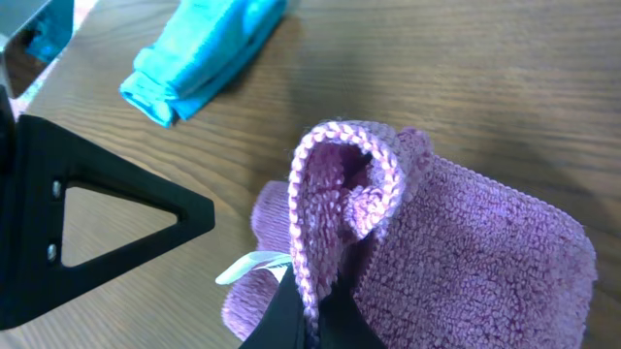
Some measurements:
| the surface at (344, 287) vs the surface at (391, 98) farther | The surface at (391, 98) |
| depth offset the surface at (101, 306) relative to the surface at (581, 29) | 0.095 meters |
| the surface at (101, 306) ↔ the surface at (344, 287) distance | 0.284 meters |
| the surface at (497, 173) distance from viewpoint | 0.167 meters |
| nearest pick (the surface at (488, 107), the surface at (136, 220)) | The surface at (488, 107) |
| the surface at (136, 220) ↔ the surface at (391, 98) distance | 0.250 meters |
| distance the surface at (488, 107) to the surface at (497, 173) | 0.042 meters |
